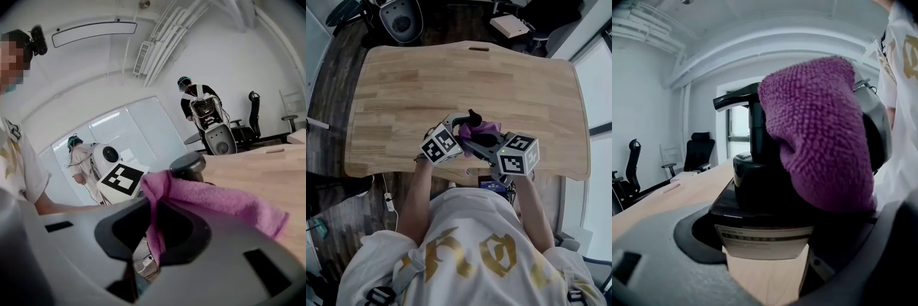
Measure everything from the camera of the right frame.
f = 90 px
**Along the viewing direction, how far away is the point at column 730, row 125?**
Around 155.3 centimeters.

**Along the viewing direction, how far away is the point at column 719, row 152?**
Around 145.1 centimeters.

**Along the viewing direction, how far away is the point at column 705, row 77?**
Around 113.7 centimeters.

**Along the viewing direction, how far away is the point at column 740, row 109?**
Around 149.0 centimeters.

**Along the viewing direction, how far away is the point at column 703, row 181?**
Around 45.0 centimeters.

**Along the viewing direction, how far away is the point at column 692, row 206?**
Around 26.0 centimeters.

